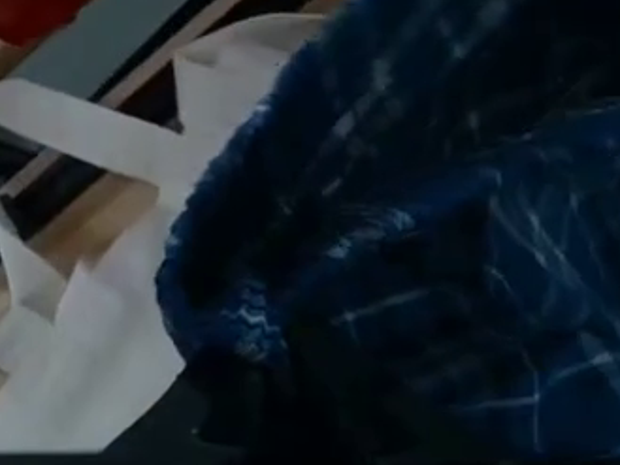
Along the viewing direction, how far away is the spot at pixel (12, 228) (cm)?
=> 34.5 cm, roughly.
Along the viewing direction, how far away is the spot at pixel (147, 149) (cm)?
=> 35.8 cm, roughly.
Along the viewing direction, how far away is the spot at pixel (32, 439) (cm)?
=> 30.9 cm, roughly.
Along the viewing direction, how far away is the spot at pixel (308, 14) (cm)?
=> 34.5 cm, roughly.
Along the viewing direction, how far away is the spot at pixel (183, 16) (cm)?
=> 36.5 cm, roughly.
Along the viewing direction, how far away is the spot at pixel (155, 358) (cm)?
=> 31.4 cm, roughly.
